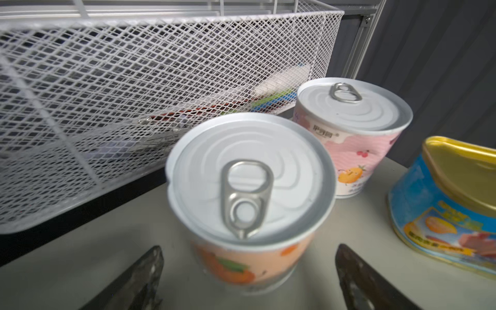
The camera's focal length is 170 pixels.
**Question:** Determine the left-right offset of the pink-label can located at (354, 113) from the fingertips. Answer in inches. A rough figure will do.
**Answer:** 3 in right

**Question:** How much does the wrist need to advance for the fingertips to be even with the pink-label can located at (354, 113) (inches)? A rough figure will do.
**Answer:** 2 in

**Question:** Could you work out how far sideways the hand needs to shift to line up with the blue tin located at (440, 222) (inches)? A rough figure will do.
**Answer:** 4 in right

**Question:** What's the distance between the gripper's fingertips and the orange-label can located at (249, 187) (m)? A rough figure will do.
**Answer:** 0.04 m

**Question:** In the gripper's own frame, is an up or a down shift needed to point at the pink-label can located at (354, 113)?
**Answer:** up

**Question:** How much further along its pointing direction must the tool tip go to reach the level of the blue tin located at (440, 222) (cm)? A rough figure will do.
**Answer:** 1 cm

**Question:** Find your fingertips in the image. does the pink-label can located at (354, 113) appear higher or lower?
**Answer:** higher

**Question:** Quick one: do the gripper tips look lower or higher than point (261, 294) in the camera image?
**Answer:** higher

